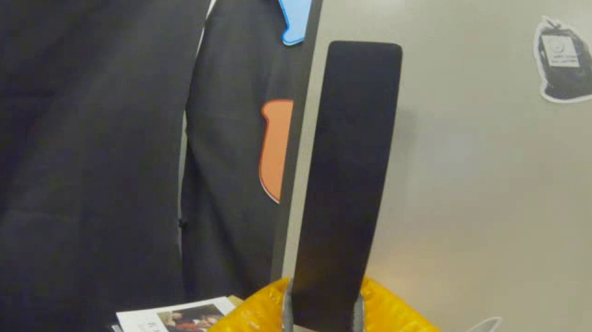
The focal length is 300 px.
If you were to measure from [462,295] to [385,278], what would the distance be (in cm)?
5.0

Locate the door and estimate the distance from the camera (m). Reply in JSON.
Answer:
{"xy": [510, 193], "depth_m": 0.131}

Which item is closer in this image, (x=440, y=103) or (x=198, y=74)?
(x=440, y=103)

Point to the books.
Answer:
[172, 325]

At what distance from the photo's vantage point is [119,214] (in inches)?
25.20

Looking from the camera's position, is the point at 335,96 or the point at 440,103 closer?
the point at 335,96

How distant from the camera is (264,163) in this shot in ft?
2.23

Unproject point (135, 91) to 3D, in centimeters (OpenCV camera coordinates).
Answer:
(-38.1, -19.7, 60.9)

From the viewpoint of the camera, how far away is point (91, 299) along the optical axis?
59.6 centimetres

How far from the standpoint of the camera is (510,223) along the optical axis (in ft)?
0.43

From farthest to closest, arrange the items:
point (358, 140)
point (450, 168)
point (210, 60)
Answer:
point (210, 60) → point (450, 168) → point (358, 140)

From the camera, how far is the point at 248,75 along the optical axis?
0.69 metres

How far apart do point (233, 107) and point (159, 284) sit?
23.82 inches

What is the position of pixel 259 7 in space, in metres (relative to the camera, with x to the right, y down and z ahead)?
(-0.101, -0.463, 0.667)

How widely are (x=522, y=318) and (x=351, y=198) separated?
15.0cm

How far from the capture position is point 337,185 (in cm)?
12.0

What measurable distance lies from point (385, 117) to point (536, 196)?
106 millimetres

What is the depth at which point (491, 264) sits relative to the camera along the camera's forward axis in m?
0.13

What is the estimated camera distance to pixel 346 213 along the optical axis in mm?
119
